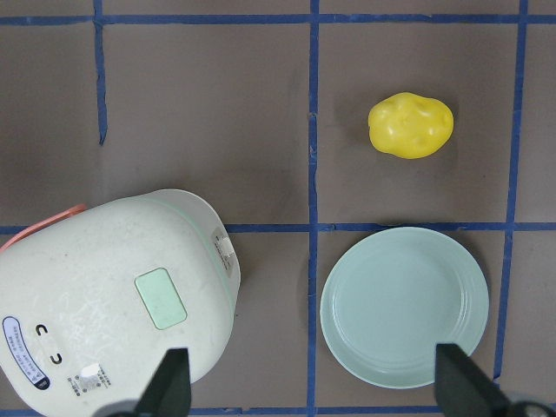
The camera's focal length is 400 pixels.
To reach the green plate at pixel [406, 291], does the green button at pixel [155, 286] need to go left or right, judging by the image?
right
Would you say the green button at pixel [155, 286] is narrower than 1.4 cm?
no
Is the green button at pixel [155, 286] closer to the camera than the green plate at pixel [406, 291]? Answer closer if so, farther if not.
closer
